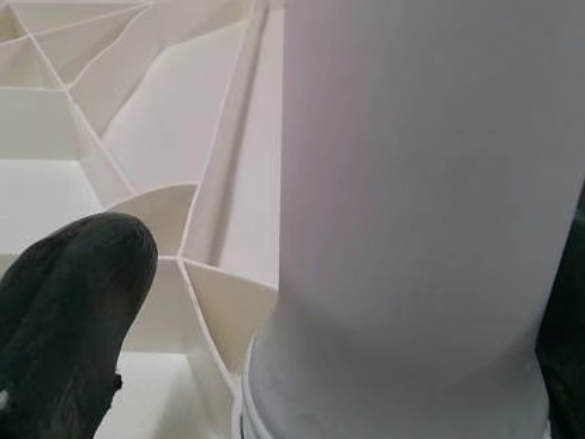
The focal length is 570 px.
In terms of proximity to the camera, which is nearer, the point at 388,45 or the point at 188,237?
the point at 388,45

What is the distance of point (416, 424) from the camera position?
0.241 ft

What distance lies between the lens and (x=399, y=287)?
2.49 inches

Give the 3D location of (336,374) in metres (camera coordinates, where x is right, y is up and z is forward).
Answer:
(0.005, -0.019, 0.075)

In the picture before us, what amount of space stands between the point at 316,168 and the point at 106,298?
33 mm

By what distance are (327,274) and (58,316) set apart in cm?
3.1

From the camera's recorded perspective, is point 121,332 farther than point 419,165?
Yes

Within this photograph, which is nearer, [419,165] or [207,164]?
[419,165]

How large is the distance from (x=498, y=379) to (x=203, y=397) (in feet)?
0.225

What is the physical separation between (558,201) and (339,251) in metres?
0.024

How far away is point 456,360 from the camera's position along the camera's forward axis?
69mm

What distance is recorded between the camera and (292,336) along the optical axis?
7.5cm

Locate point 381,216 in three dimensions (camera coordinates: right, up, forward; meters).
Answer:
(0.009, 0.000, 0.061)

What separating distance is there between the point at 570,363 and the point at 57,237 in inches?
2.74

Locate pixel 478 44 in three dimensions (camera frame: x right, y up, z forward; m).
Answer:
(0.017, 0.016, 0.052)

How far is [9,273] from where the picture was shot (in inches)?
2.84

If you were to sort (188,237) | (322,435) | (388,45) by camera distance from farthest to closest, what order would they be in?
(188,237) > (322,435) > (388,45)

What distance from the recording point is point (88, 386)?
2.71 inches

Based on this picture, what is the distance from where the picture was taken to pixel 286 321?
0.247ft

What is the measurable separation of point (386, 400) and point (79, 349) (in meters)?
0.037

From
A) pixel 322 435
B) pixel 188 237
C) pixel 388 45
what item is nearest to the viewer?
pixel 388 45

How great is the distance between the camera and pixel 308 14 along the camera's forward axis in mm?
59

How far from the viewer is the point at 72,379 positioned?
0.065 meters
